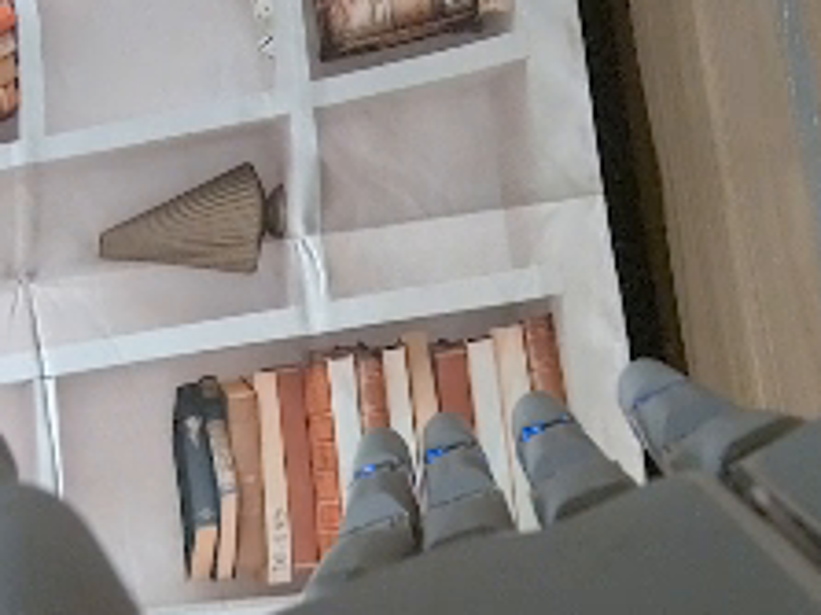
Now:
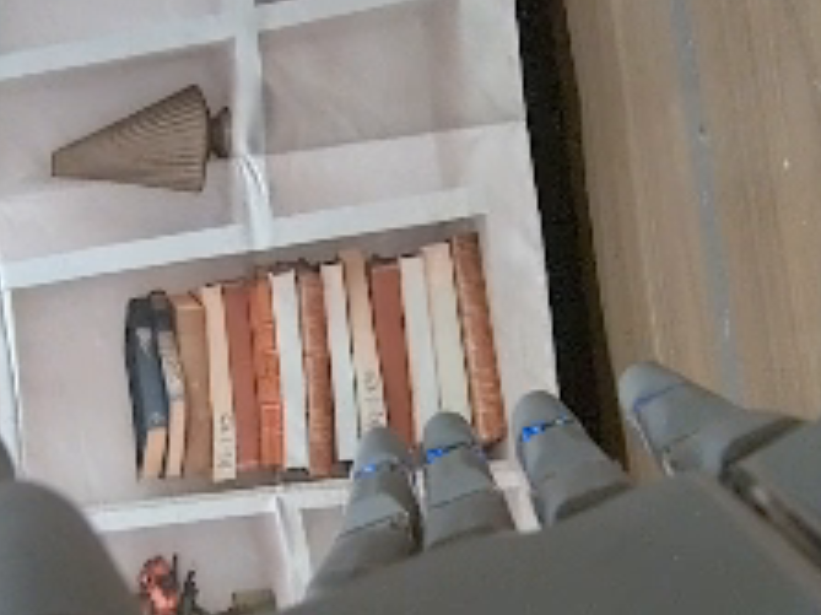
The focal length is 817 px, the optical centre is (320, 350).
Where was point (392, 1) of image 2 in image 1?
[453, 74]
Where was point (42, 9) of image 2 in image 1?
[92, 88]
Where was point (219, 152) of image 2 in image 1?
[273, 232]
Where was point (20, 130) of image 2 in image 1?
[67, 212]
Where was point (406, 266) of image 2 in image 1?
[474, 351]
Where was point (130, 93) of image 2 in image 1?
[181, 173]
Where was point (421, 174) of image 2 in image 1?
[490, 253]
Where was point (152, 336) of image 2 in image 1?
[202, 426]
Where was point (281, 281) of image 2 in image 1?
[339, 366]
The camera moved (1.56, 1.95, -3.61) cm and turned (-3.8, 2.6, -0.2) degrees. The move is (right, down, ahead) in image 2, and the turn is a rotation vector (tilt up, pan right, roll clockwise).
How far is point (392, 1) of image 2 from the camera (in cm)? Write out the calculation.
Same point in image 1: (453, 74)
Lens distortion: small, but non-square pixels can throw off triangulation
Depth by eye ≈ 57.0 cm
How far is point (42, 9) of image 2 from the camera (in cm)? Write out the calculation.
Same point in image 1: (92, 88)
Lens distortion: small, but non-square pixels can throw off triangulation
Depth by eye ≈ 61.0 cm
